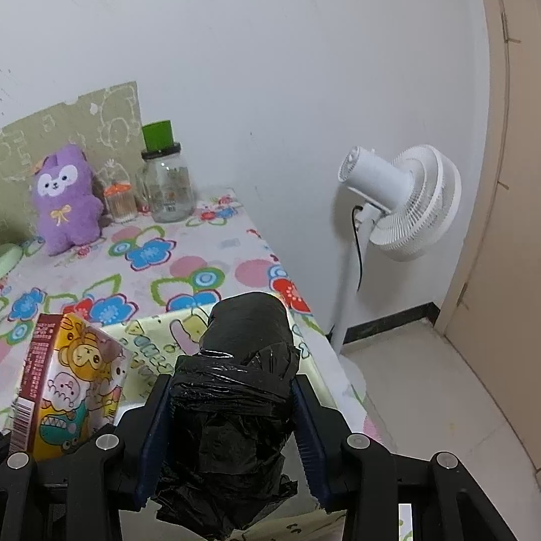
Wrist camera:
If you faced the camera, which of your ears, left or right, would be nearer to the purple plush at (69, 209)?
right
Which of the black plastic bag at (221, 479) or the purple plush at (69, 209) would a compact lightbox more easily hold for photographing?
the black plastic bag
